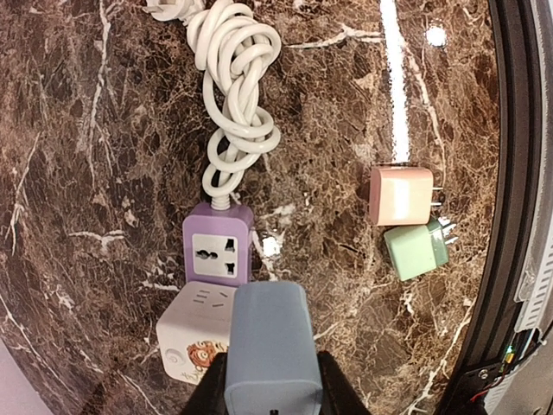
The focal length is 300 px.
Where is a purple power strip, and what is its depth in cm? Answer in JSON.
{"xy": [216, 235], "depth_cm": 20.9}
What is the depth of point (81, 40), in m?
0.20
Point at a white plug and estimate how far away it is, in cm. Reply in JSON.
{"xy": [193, 328], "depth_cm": 16.6}
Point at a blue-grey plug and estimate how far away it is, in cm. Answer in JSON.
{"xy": [273, 375], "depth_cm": 6.8}
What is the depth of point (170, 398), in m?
0.32
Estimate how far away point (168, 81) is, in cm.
20.6
